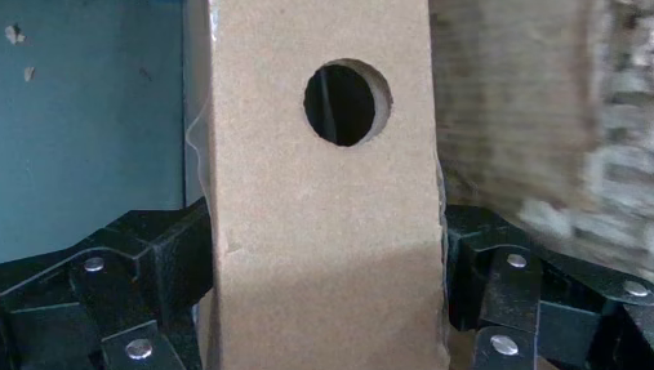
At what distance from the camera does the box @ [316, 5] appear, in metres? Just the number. 0.118
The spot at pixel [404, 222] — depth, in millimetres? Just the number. 125
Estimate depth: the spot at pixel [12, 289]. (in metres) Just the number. 0.098
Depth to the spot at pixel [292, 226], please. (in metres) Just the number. 0.120
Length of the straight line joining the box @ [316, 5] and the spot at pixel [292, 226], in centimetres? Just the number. 4.7
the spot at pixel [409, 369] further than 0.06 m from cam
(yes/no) Yes
